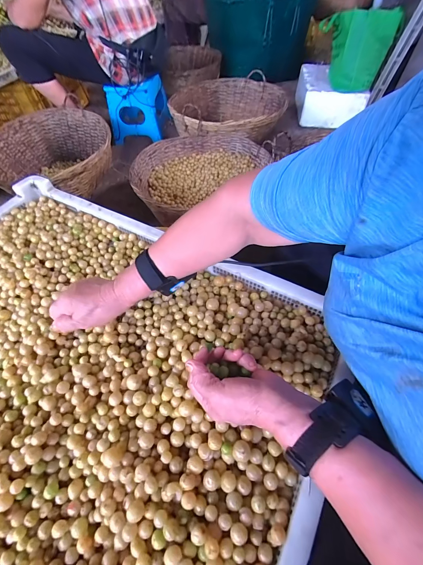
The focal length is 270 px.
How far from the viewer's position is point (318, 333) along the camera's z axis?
43.6cm

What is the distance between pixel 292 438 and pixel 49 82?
1.48m

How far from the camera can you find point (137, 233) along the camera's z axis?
1.839 ft

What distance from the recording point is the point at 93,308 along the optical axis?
1.252 feet

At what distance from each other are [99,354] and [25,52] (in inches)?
49.22

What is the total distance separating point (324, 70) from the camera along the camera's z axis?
133.6 cm

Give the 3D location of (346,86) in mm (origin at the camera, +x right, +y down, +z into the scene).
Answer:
(635, -921, 1218)

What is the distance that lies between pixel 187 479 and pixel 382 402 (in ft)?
0.77

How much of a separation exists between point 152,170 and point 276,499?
105.6cm

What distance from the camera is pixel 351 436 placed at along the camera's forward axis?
0.793ft

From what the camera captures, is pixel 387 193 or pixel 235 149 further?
pixel 235 149

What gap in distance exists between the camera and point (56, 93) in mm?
1122

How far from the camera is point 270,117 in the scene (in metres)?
1.04

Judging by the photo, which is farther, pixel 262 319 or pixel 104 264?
pixel 104 264

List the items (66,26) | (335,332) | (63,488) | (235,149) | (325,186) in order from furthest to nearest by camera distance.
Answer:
1. (66,26)
2. (235,149)
3. (63,488)
4. (335,332)
5. (325,186)

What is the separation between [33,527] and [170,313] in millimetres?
302

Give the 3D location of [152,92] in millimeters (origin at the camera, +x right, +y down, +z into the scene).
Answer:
(-260, -846, 1175)

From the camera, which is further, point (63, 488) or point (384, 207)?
point (63, 488)

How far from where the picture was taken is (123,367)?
42.4 cm

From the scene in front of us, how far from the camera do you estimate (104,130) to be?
1.14 m

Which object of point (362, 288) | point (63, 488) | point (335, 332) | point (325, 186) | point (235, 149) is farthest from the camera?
point (235, 149)

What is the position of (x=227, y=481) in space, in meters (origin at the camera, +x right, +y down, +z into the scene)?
(0.019, 0.236, 0.330)

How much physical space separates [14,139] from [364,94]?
1570 millimetres
